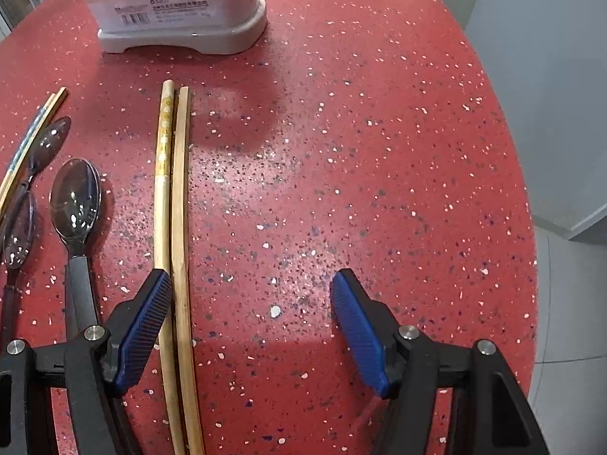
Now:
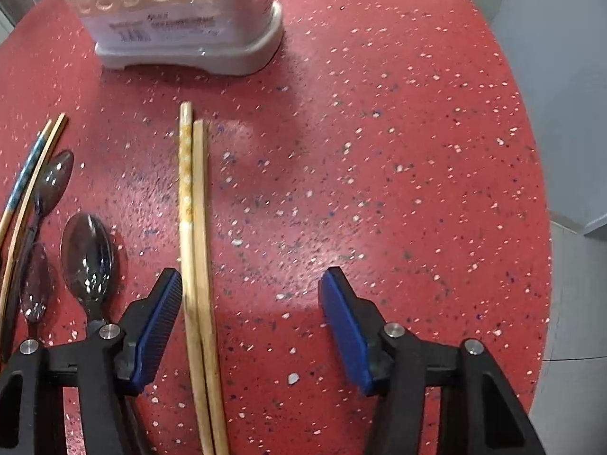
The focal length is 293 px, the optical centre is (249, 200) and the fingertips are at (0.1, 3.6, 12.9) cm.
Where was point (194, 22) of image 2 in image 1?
[190, 5]
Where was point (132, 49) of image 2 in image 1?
[133, 32]
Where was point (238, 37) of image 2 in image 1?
[227, 19]
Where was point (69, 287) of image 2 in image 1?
[54, 223]
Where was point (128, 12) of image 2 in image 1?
out of view
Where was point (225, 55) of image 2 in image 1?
[214, 35]
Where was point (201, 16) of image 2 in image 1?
[196, 0]
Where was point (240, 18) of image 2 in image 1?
[229, 2]
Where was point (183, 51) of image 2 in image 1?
[178, 32]
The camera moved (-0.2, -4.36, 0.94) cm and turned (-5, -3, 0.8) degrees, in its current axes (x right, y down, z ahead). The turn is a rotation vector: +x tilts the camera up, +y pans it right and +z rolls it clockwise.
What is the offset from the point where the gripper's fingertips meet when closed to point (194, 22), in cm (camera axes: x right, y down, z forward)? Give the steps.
Match in image 1: (190, 5)
Lens distortion: too large to triangulate
Estimated depth ≈ 14.3 cm
Right of the camera ≈ -3.2 cm
Down from the camera ≈ -10.2 cm
From the fingertips = (right, down, depth) - fingertips = (-3.2, -10.2, 14.3) - (0.1, 3.6, 12.9) = (-3.3, -13.8, 1.4) cm
Is that point where the fingertips would close? no
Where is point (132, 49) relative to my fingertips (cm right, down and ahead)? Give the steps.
Match in image 1: (133, 32)
Lens distortion: too large to triangulate
Estimated depth ≈ 17.8 cm
Right of the camera ≈ -8.5 cm
Down from the camera ≈ -10.8 cm
From the fingertips = (right, down, depth) - fingertips = (-8.5, -10.8, 17.8) - (0.1, 3.6, 12.9) = (-8.6, -14.4, 4.9) cm
Is that point where the fingertips would close? no
